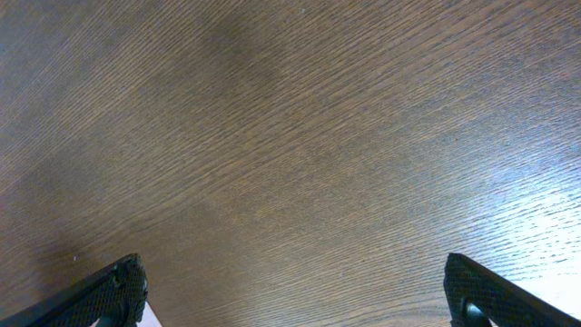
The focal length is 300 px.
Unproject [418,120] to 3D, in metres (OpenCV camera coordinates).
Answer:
(0.086, -0.028, 0.192)

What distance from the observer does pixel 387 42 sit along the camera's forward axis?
185mm

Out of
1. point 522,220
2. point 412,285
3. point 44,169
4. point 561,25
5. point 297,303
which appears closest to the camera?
point 561,25

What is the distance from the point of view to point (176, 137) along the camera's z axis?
0.785ft

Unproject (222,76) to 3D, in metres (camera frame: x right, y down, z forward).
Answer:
(-0.048, -0.063, 0.216)

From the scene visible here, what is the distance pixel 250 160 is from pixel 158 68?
0.330ft

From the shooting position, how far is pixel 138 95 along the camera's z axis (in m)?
0.238

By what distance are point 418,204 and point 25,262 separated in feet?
1.362

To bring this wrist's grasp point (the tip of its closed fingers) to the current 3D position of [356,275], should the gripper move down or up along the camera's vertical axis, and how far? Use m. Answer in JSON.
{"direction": "down", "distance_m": 0.055}

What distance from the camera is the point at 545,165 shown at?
182 mm

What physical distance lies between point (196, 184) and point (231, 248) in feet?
0.207

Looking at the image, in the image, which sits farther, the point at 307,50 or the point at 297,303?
the point at 297,303

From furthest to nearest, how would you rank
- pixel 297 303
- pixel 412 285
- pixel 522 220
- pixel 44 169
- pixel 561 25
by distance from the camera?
pixel 44 169
pixel 297 303
pixel 412 285
pixel 522 220
pixel 561 25

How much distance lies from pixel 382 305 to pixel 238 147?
0.171 m

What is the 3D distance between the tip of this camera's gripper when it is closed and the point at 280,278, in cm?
17.0

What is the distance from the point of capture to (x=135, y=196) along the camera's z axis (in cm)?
26.6

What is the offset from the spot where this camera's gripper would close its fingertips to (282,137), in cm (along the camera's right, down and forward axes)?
(-0.4, -5.3, 12.3)

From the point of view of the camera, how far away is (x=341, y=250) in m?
0.231

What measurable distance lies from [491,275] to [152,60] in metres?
0.243

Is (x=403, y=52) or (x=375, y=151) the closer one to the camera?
(x=403, y=52)

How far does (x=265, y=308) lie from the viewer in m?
0.265

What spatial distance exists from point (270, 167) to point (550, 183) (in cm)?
18.5

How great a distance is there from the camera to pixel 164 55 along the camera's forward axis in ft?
0.732

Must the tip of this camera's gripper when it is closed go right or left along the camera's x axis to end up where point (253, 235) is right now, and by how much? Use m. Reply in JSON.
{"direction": "left", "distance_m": 0.028}

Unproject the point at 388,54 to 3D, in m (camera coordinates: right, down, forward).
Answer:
(0.064, -0.069, 0.186)

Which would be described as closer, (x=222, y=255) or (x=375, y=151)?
(x=375, y=151)

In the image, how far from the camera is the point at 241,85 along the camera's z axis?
215mm
